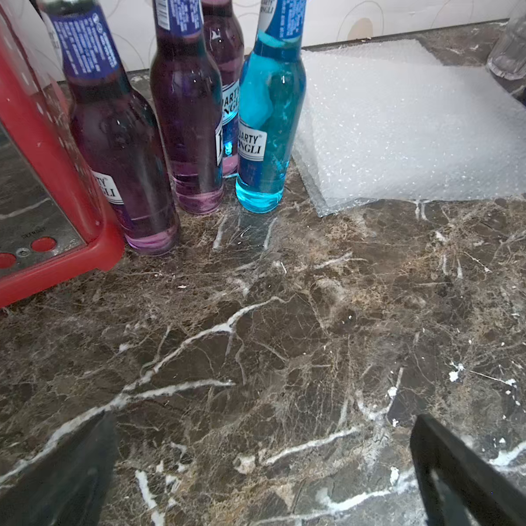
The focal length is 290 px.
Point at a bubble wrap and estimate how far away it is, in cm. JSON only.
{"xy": [412, 128], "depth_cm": 41.5}
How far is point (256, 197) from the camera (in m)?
0.311
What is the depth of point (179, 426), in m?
0.235
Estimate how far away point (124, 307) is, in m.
0.271
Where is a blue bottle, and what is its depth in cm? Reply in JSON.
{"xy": [274, 72], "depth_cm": 21.1}
